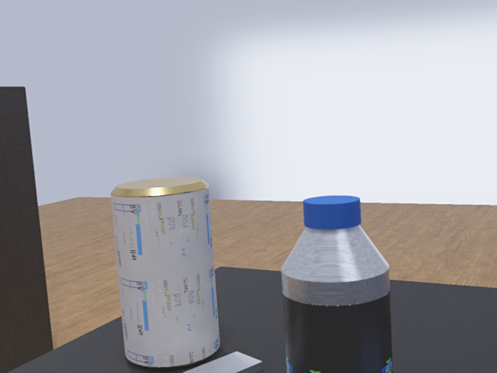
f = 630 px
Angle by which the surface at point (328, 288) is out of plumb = 0°
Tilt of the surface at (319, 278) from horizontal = 57°
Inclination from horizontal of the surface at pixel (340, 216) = 90°
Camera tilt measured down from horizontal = 7°
